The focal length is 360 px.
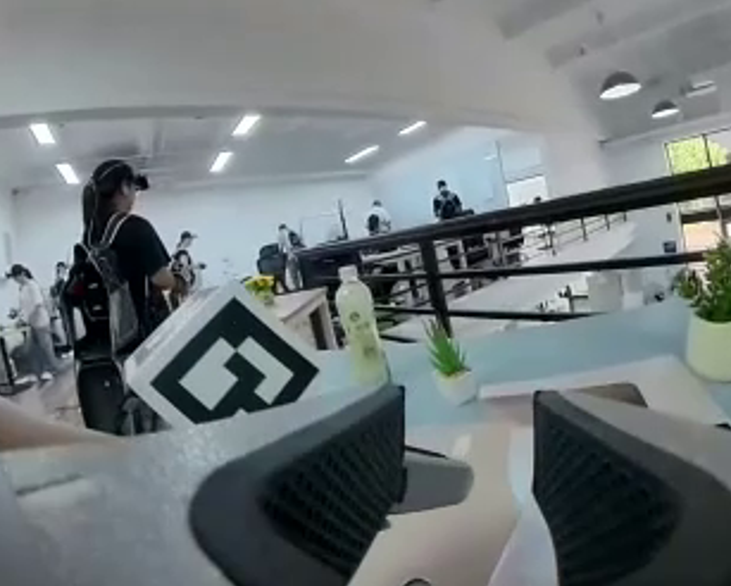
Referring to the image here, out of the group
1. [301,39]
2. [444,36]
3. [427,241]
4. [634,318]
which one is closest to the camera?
[634,318]

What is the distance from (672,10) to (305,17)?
15.926 ft

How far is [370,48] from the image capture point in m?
3.234

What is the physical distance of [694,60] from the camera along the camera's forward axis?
3351 mm

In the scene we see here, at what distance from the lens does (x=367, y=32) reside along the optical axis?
319.5cm

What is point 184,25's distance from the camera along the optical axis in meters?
2.330

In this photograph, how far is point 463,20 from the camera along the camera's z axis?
3.818 m

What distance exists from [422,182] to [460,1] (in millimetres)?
3033

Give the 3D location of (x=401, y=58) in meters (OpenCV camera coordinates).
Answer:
(0.284, -2.537, 3.432)

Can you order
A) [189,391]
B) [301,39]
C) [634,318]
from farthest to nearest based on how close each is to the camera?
[301,39], [634,318], [189,391]

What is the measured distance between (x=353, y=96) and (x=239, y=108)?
43.17 inches

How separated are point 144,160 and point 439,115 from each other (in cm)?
524.7

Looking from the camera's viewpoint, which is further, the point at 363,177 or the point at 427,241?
the point at 363,177

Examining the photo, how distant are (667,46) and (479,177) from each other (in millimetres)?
3846

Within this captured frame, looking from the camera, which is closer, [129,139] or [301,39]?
[301,39]

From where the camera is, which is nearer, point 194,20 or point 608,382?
point 608,382

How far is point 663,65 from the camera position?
3744 millimetres

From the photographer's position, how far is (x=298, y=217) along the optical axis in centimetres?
658.3

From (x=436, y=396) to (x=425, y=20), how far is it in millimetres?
4569

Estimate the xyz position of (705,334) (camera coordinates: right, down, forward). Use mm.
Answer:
(414, 76, 333)

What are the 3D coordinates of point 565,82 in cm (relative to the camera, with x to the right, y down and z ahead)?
(346.1, -373.1, 504.1)

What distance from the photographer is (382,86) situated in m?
3.325

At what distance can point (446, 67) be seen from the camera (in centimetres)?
376.4
